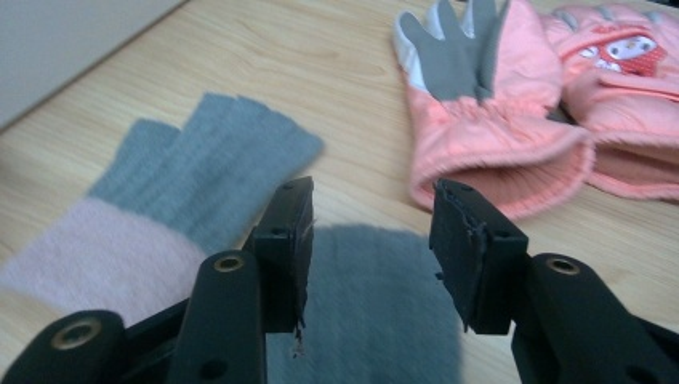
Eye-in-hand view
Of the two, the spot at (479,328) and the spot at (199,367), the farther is the spot at (479,328).
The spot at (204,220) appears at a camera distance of 182 millimeters.
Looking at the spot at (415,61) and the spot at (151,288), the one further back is the spot at (415,61).
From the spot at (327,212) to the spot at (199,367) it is 159 millimeters.
